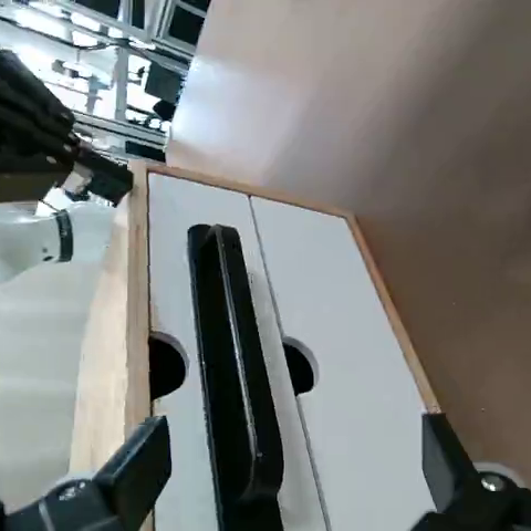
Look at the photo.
State the distance between the gripper fingertips and the drawer seen at (183, 204). A rough figure will do. Answer: roughly 208 mm
For a student exercise: find the displacement, in the gripper frame, from the fingertips to the black handle seen at (241, 420). A rough figure will do. Answer: 30 mm left, then 23 mm down, then 44 mm forward
